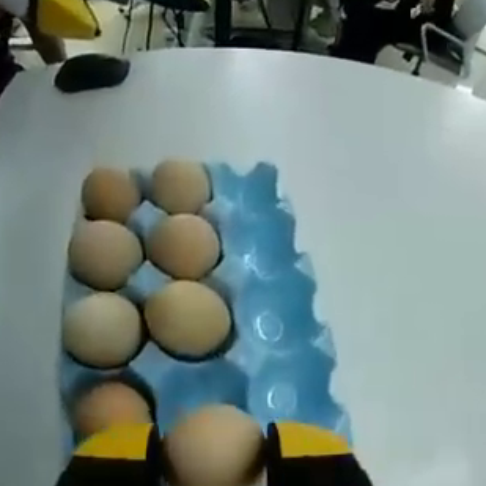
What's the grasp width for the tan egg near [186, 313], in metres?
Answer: About 0.040 metres
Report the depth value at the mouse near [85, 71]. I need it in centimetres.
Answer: About 33.4 centimetres
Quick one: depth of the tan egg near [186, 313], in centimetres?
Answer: About 15.8 centimetres
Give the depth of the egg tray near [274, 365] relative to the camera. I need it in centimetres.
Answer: About 17.0 centimetres
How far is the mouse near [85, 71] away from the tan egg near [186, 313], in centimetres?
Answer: About 35.2 centimetres
